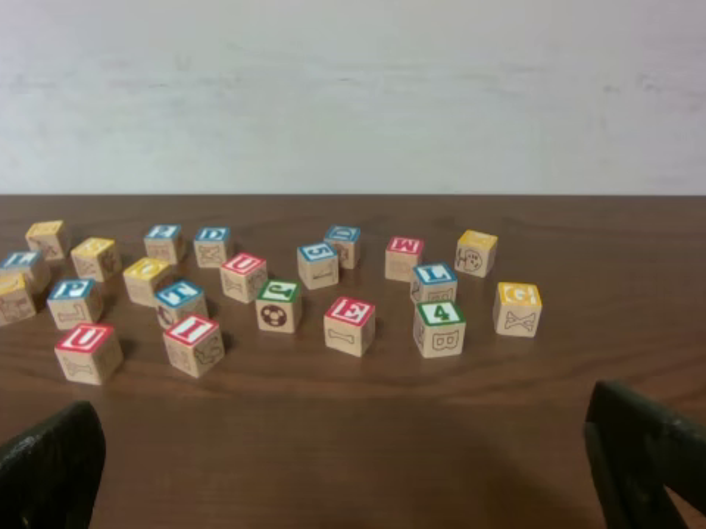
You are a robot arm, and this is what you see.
> To set a cup down right next to the yellow-faced cube at column 96, row 257, which side of the image should it go on, left or right?
Left
> Reading the photo right to left like a line of Arabic text, do you come to the light-wood cube at column 90, row 354 before or after the photo's centre?
After
> If the robot kept only the left half of the image, would the light-wood cube at column 90, row 354 still be visible?
Yes
